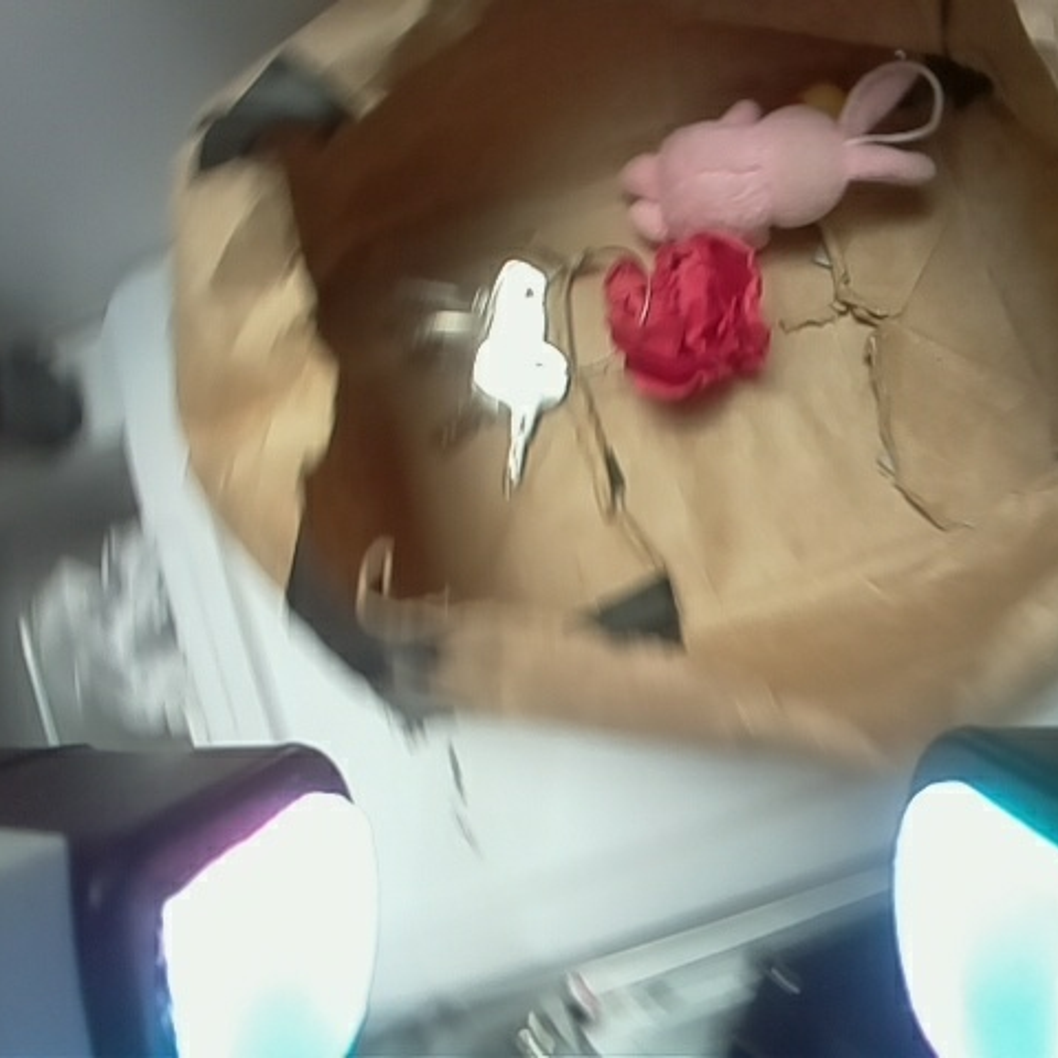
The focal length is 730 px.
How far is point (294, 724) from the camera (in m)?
0.261
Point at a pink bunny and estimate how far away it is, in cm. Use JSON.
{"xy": [743, 175], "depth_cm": 23.5}
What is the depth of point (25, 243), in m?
0.245
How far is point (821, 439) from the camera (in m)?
0.261
